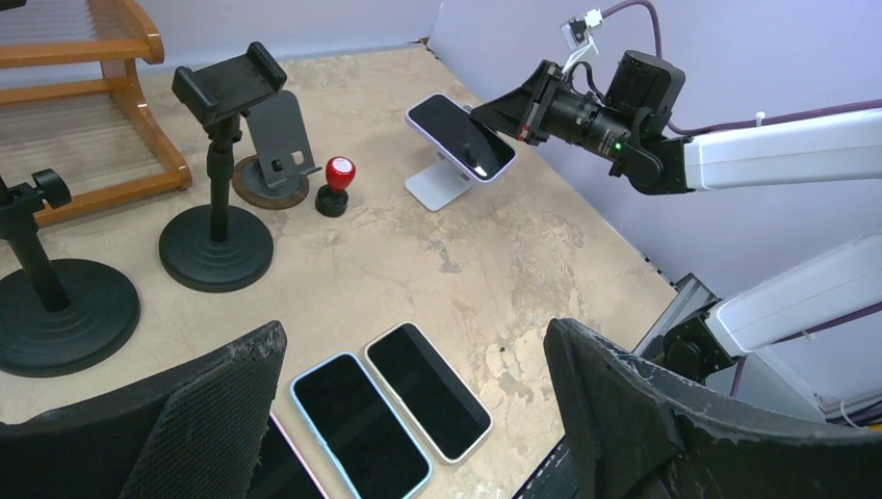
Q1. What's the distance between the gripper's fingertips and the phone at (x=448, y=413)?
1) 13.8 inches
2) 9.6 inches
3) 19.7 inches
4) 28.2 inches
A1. 1

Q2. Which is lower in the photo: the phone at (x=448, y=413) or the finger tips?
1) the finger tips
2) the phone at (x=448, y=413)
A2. 2

